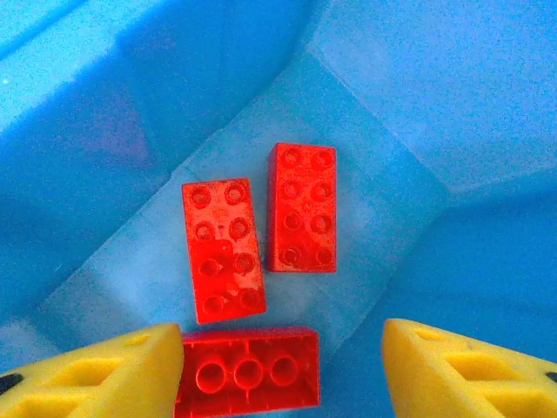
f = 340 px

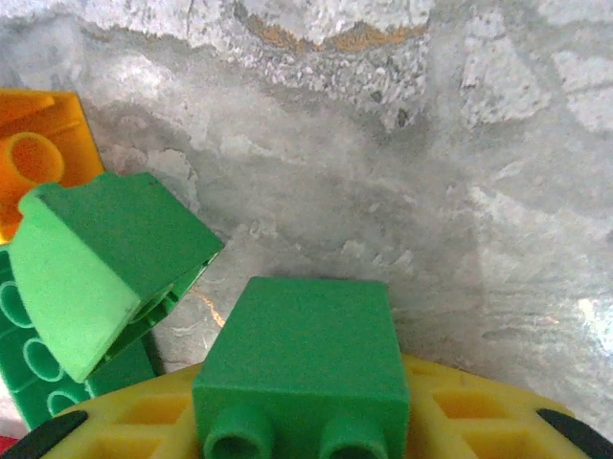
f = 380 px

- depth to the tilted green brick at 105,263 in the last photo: 6.9 centimeters
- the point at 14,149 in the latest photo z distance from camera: 8.3 centimeters
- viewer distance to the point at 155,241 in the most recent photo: 8.1 centimeters
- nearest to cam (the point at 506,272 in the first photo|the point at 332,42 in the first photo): The point at 506,272 in the first photo
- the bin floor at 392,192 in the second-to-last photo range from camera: 20.0 centimeters
